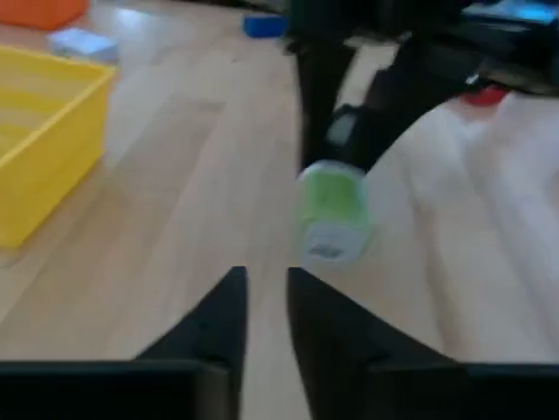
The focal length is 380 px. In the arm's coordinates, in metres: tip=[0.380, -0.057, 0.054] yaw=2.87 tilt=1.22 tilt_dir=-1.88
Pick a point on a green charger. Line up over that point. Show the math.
Green charger: at (333, 210)
Spot straight below the gripper: (240, 378)
Gap right in the image ≈ 0.032 m
Gap up in the image ≈ 0.045 m
Image right, in the arm's axes = (cos(yaw), sin(yaw)) = (cos(2.87), sin(2.87)) = (-0.963, 0.268)
Image up, in the arm's axes = (-sin(yaw), cos(yaw)) = (-0.268, -0.963)
Move = gap right * image right + gap up * image up = 0.032 * (-0.963, 0.268) + 0.045 * (-0.268, -0.963) = (-0.043, -0.035) m
Goal = tip + move = (0.380, -0.057) + (-0.043, -0.035) = (0.337, -0.092) m
Length of the move = sqrt((-0.043)^2 + (-0.035)^2) = 0.055 m
Already lined up (within 0.02 m)? 0.055 >= 0.02, so no
